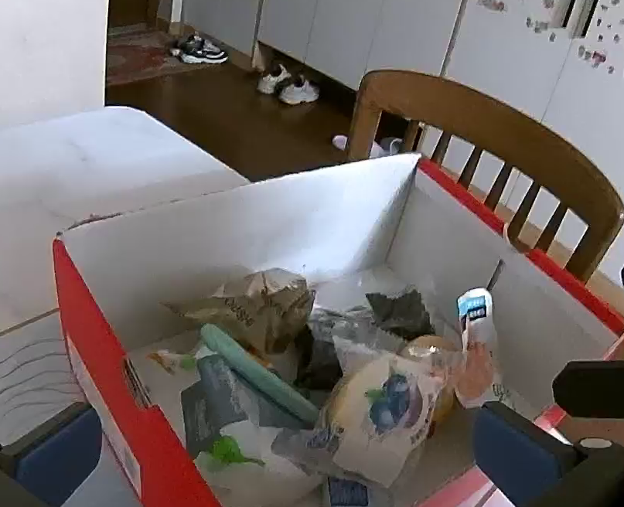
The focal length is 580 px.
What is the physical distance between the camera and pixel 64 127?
1.933 feet

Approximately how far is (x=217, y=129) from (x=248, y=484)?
2157 millimetres

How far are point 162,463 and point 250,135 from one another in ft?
7.197

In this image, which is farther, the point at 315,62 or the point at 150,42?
the point at 150,42

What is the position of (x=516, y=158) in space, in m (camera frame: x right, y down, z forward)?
(0.306, -0.143, 0.817)

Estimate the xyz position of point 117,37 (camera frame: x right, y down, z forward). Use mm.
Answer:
(-1048, -1186, 2871)

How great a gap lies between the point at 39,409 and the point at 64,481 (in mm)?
250

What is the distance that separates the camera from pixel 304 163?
7.311 ft

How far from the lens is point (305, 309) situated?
1.172 feet

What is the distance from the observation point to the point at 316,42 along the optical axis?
2.431m

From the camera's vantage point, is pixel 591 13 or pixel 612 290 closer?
pixel 591 13

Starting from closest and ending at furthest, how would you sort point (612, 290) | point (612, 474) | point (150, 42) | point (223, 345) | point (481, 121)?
point (612, 474)
point (223, 345)
point (481, 121)
point (612, 290)
point (150, 42)

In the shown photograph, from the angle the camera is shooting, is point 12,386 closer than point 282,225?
Yes

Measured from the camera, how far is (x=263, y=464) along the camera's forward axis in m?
0.283

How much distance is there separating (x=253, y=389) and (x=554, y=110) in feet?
5.829

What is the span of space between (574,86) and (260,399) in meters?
1.763

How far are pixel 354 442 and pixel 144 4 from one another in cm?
328.3

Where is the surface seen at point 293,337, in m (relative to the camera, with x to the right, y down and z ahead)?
(-0.011, 0.052, 0.356)

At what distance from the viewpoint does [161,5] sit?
2.990 meters

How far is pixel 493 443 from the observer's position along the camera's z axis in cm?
12.2

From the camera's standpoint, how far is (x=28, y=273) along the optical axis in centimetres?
41.3

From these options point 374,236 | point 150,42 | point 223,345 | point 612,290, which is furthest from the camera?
point 150,42

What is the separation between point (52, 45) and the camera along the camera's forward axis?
1.187 metres
